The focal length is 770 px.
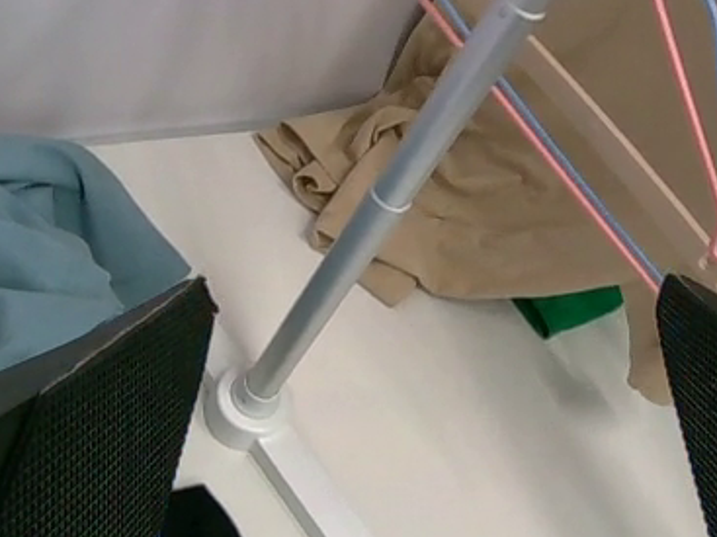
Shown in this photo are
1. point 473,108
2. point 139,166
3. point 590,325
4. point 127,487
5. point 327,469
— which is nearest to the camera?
point 127,487

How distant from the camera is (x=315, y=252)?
691 millimetres

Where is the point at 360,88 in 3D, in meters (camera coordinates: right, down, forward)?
(0.003, -0.191, 0.802)

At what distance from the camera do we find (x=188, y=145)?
708 mm

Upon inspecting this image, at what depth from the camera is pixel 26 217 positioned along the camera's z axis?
18.24 inches

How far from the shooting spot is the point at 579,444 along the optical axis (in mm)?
676

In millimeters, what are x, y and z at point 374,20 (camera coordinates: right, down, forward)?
(15, -238, 718)

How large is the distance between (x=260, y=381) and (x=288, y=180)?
244 millimetres

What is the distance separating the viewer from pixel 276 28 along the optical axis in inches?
26.43

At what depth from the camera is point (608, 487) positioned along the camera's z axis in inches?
26.03

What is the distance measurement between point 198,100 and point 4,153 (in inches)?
9.10

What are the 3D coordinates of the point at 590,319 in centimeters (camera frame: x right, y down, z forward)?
(23.4, 5.1, 75.4)

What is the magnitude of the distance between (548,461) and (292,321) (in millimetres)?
295

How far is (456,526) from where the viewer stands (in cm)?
58.9

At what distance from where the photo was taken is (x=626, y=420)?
0.712m

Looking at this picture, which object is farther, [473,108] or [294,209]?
[294,209]

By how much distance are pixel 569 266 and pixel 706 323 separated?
61.2 cm

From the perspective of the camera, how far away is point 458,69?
33.7 cm

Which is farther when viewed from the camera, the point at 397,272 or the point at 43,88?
the point at 397,272

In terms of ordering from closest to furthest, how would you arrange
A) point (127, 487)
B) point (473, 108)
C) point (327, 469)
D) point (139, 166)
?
point (127, 487), point (473, 108), point (327, 469), point (139, 166)

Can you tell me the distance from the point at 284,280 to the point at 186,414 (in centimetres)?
52.0

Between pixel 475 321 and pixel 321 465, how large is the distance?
8.75 inches

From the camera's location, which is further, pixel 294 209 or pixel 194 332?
pixel 294 209
